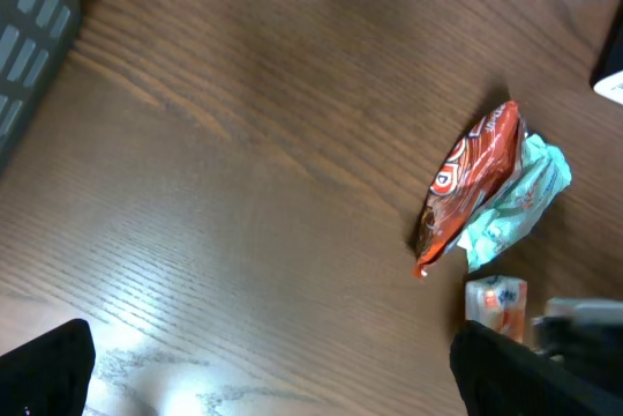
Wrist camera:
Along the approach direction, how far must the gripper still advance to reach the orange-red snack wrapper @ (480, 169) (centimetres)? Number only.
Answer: 22.4
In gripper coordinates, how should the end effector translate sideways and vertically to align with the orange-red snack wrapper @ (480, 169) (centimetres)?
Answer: right 17.5, down 3.5
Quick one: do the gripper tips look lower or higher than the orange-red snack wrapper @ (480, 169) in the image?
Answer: lower
